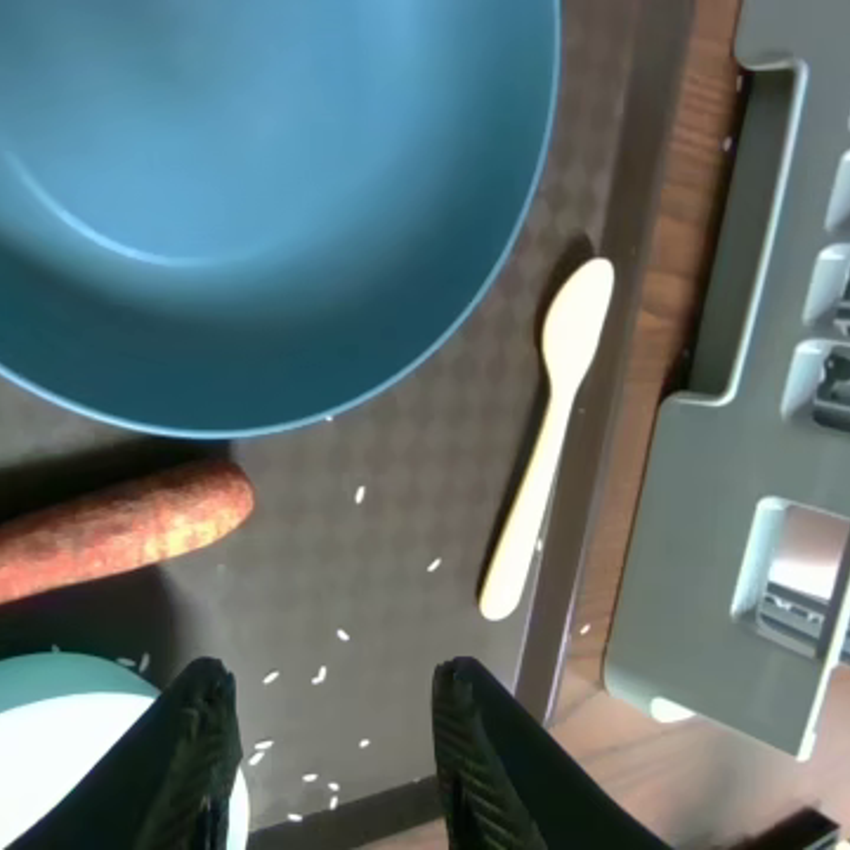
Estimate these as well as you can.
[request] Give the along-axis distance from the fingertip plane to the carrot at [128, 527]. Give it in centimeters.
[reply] Close to 11.5 centimeters.
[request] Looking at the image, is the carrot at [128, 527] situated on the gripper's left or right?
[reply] Left, I think.
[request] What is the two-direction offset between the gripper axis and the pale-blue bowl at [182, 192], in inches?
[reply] It's 1.7 inches left and 1.3 inches up in the gripper's frame.
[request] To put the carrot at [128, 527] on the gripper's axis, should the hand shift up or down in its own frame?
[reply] For pointing at the carrot at [128, 527], the required vertical shift in the tool frame is down.
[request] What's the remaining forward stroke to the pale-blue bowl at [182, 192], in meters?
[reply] 0.167 meters along the approach axis.
